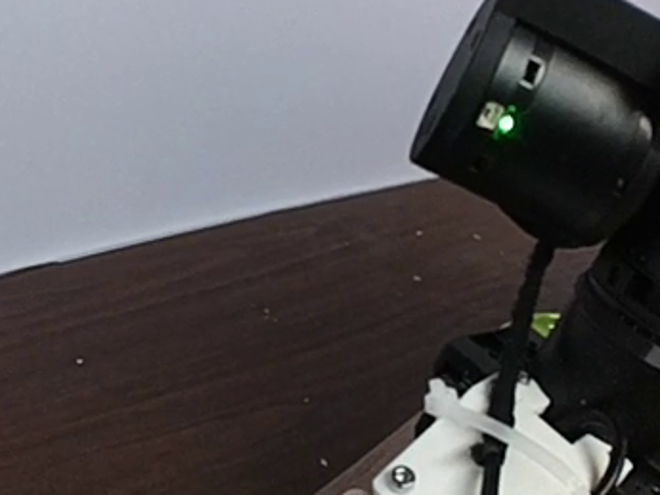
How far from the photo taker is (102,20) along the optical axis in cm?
47.7

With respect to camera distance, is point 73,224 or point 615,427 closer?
point 615,427

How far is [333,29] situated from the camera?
0.611 m

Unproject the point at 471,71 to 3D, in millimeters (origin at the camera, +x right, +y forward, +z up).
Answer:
(35, 154, 44)

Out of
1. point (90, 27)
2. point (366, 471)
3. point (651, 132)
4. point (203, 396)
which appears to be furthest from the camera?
point (90, 27)

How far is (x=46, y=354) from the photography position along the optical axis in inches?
16.10

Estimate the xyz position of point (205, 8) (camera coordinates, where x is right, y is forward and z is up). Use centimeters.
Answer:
(-11.0, 52.7, 20.6)

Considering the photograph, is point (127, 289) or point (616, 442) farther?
point (127, 289)

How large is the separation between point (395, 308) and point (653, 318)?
1.088 ft

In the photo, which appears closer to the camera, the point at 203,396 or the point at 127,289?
the point at 203,396

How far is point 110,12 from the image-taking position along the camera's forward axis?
0.478 metres

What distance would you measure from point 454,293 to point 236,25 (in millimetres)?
302

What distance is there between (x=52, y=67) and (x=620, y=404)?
1.528 ft

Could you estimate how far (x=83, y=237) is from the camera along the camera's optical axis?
1.797 feet

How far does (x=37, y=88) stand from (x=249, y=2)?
0.657 feet

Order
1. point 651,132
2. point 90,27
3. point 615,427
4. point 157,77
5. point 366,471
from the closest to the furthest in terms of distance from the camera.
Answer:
point 651,132 → point 615,427 → point 366,471 → point 90,27 → point 157,77

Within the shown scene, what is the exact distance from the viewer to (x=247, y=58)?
57.2cm

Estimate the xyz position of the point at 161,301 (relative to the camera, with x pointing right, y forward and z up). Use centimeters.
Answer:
(-12.8, 47.9, -4.0)

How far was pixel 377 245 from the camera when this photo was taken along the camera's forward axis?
0.589m

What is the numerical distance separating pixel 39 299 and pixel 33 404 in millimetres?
121

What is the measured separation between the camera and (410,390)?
16.21 inches

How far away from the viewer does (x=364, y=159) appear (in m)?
0.712

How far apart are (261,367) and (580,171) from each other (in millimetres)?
302
